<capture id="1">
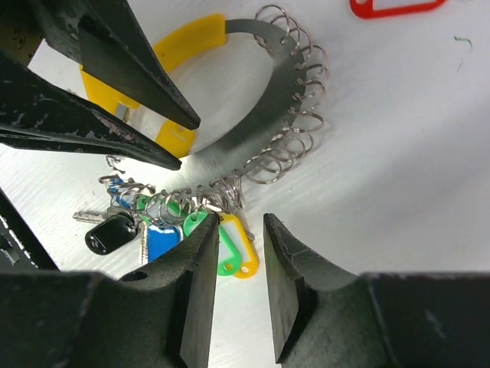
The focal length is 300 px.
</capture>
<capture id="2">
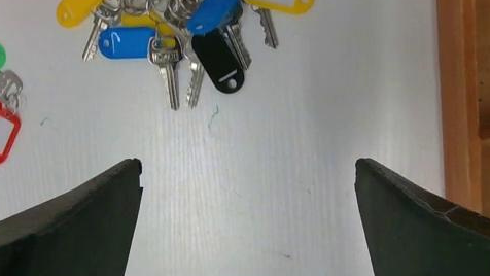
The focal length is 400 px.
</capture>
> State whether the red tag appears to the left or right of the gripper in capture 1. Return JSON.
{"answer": "right"}
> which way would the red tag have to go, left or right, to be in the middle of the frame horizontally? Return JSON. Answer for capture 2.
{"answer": "right"}
